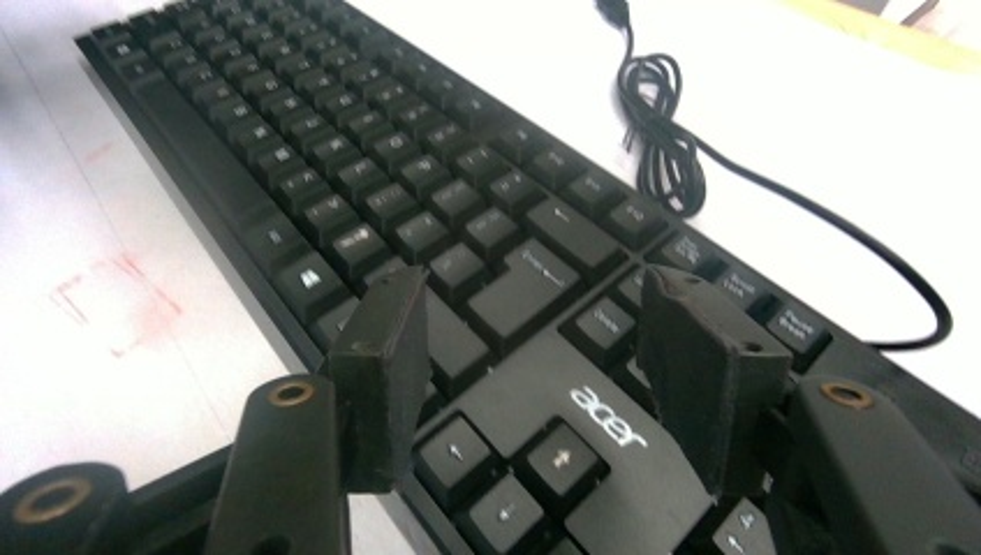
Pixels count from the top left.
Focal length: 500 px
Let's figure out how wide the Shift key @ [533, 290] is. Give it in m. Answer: 0.020
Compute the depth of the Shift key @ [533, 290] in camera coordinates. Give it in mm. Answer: 155
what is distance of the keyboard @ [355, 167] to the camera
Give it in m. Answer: 0.188
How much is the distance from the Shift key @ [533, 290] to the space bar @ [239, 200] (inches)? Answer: 4.4
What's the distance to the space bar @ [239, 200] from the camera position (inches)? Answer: 7.1
